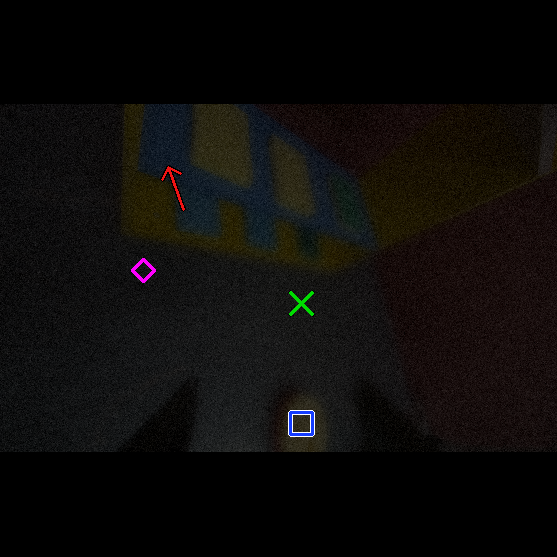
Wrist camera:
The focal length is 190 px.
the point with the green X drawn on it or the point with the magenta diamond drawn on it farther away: the point with the green X drawn on it
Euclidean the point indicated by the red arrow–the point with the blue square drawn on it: 39.0 centimetres
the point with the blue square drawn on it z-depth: 32.8 centimetres
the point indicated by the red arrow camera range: 20.5 centimetres
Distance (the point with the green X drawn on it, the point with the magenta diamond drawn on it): 32.0 centimetres
